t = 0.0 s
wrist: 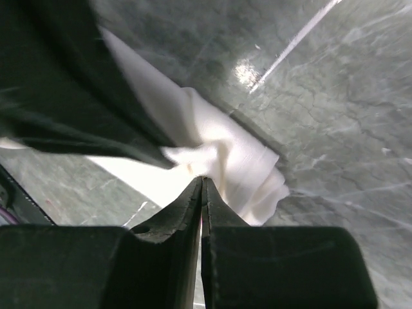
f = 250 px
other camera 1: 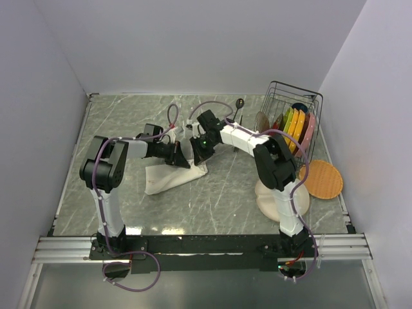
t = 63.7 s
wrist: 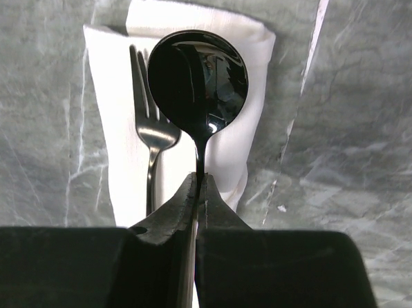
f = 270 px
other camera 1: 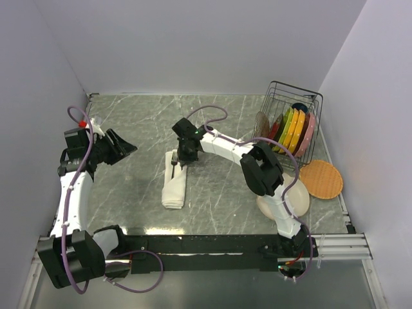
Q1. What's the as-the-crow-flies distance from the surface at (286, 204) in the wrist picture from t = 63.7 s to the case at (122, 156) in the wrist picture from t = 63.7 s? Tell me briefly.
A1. That's roughly 0.107 m.

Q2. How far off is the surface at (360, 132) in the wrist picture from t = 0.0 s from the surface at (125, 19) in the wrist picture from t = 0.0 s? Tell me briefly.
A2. ~0.152 m

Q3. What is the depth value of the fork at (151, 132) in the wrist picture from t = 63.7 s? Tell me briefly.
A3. 0.155 m from the camera.

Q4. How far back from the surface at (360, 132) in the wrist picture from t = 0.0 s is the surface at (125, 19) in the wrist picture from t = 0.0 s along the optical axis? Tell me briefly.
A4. It's 0.035 m deeper.

